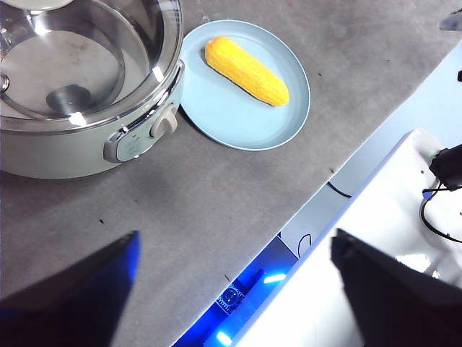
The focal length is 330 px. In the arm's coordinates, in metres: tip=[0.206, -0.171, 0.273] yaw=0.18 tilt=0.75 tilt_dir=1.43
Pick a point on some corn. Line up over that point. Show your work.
Corn: pixel (246, 70)
Spot straight below the gripper: (173, 273)
Gap right in the picture ≈ 0.082 m
Gap up in the picture ≈ 0.266 m
Picture right, in the arm's axes = (cos(yaw), sin(yaw)) = (cos(0.18), sin(0.18)) = (0.984, 0.179)
Picture up, in the arm's axes = (-sin(yaw), cos(yaw)) = (-0.179, 0.984)
Move = gap right × picture right + gap up × picture up = 0.082 × (0.984, 0.179) + 0.266 × (-0.179, 0.984) = (0.033, 0.276) m
New position = tip + move = (0.206, -0.171) + (0.033, 0.276) = (0.239, 0.105) m
Length of the move = √(0.033² + 0.276²) = 0.278 m
Already lined up (within 0.02 m)? 0.278 ≥ 0.02, so no
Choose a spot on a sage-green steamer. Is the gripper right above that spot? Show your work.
Sage-green steamer: pixel (65, 152)
Spot straight below the gripper: (173, 273)
Gap right in the picture ≈ -0.107 m
Gap up in the picture ≈ 0.096 m
Picture right, in the arm's axes = (cos(yaw), sin(yaw)) = (cos(0.18), sin(0.18)) = (0.984, 0.179)
Picture up, in the arm's axes = (-sin(yaw), cos(yaw)) = (-0.179, 0.984)
Move = gap right × picture right + gap up × picture up = -0.107 × (0.984, 0.179) + 0.096 × (-0.179, 0.984) = (-0.122, 0.075) m
New position = tip + move = (0.206, -0.171) + (-0.122, 0.075) = (0.084, -0.096) m
Length of the move = √((-0.122)² + 0.075²) = 0.143 m
Lined up (within 0.02 m)? 0.143 ≥ 0.02, so no
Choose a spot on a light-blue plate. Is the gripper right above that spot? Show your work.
Light-blue plate: pixel (231, 119)
Spot straight below the gripper: (173, 273)
Gap right in the picture ≈ 0.067 m
Gap up in the picture ≈ 0.202 m
Picture right, in the arm's axes = (cos(yaw), sin(yaw)) = (cos(0.18), sin(0.18)) = (0.984, 0.179)
Picture up, in the arm's axes = (-sin(yaw), cos(yaw)) = (-0.179, 0.984)
Move = gap right × picture right + gap up × picture up = 0.067 × (0.984, 0.179) + 0.202 × (-0.179, 0.984) = (0.030, 0.211) m
New position = tip + move = (0.206, -0.171) + (0.030, 0.211) = (0.236, 0.040) m
Length of the move = √(0.030² + 0.211²) = 0.213 m
Lined up (within 0.02 m)? 0.213 ≥ 0.02, so no
